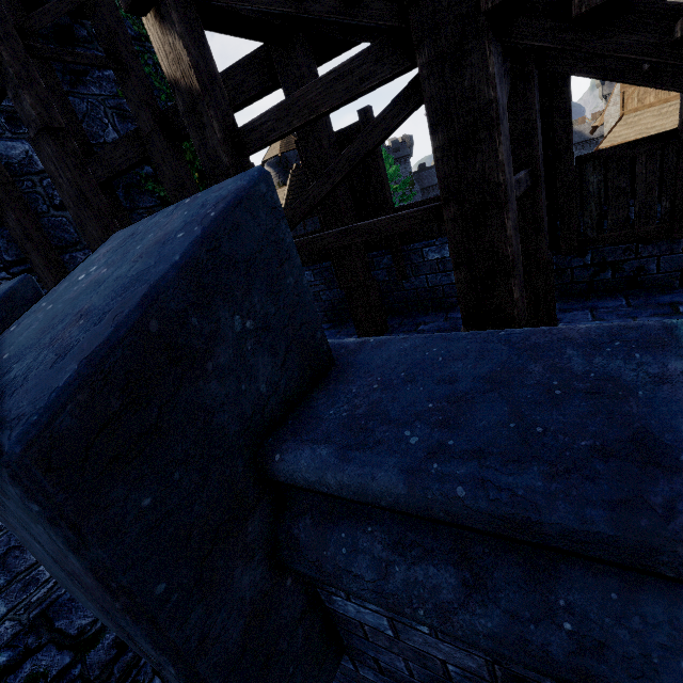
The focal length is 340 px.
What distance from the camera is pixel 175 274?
1089 mm

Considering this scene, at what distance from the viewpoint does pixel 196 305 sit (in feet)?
3.71

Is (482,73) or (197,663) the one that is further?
(482,73)

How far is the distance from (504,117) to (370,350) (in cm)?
143

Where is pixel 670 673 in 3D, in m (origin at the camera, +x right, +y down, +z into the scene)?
(0.72, 0.73, 0.75)

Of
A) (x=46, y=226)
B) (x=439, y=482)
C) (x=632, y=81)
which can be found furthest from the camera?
(x=46, y=226)

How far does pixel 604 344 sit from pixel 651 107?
76.2 ft

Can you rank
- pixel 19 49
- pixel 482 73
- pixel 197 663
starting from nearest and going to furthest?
pixel 197 663, pixel 482 73, pixel 19 49

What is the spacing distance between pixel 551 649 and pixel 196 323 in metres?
1.34

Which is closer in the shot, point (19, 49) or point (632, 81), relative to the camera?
point (632, 81)

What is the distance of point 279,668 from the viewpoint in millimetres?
1355

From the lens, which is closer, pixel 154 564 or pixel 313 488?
pixel 154 564

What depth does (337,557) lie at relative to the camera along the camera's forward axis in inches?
48.3

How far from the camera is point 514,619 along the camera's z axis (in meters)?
0.92

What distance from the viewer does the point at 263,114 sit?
2588 mm

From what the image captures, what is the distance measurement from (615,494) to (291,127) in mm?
2770

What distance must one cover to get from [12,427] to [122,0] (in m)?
3.19

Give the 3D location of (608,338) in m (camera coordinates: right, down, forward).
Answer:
(1.02, -0.01, 1.30)

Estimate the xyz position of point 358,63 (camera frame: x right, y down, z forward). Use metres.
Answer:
(0.10, -1.69, 2.08)

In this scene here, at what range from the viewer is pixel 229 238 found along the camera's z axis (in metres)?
1.26

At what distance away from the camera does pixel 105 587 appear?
0.90m

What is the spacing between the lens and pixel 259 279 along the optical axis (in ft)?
4.51

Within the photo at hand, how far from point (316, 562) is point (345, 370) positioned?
811 millimetres
